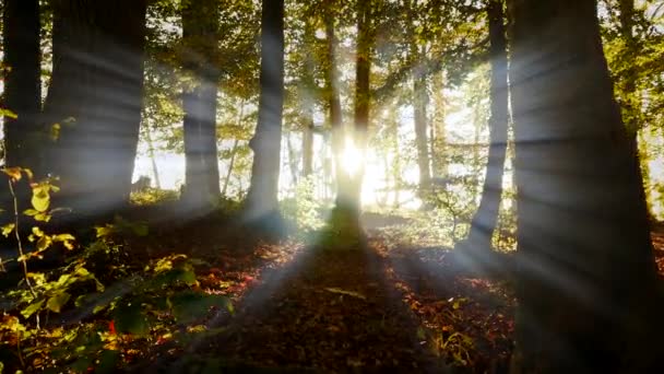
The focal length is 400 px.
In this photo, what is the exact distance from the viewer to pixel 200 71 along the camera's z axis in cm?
1151

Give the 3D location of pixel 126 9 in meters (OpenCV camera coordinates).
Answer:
(-3.35, -2.89, 6.50)

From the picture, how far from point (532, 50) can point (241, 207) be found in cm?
827

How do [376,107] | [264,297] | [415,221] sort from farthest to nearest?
[415,221] > [376,107] > [264,297]

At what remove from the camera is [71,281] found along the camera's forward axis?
90.4 inches

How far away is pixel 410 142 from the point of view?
9.99 meters

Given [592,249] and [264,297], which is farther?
[264,297]

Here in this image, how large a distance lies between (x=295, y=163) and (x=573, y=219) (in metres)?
42.9

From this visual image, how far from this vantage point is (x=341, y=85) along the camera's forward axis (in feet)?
52.6

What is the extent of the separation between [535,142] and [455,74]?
552cm

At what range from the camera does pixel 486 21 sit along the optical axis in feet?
26.3

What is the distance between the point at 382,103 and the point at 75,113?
645cm

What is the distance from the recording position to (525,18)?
121 inches

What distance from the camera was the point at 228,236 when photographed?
859 cm

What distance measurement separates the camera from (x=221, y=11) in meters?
12.2

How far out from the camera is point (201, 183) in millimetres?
13367

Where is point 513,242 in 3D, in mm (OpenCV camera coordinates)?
(4148, 1258, 9102)

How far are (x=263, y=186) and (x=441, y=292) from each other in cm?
565

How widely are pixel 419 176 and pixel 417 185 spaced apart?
43.4ft

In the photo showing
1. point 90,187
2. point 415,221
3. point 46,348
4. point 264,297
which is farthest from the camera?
point 415,221

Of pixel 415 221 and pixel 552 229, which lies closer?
pixel 552 229

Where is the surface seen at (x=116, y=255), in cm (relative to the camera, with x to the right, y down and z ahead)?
(-293, 93, 542)

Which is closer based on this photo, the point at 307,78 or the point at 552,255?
the point at 552,255
